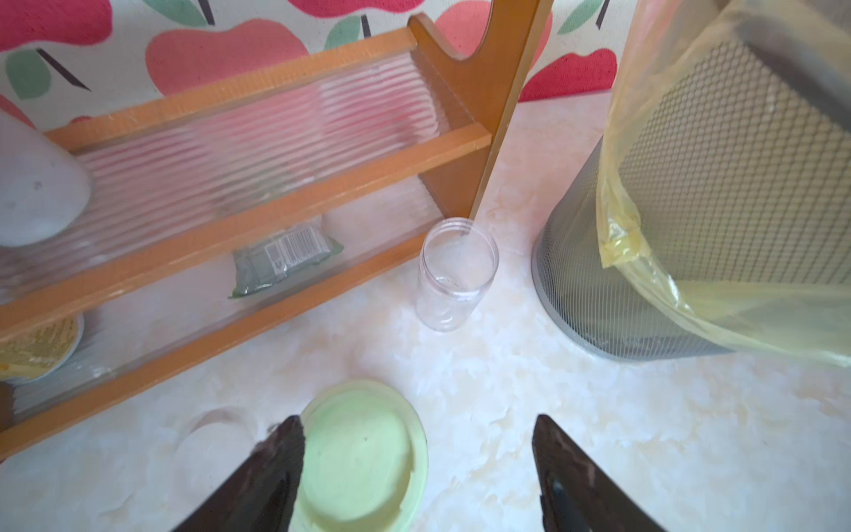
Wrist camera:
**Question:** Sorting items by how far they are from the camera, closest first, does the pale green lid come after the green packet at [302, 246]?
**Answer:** no

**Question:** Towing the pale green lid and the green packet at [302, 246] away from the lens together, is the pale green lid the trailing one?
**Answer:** yes

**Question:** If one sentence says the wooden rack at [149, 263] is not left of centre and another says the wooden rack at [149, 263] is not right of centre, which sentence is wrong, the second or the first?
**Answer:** the first

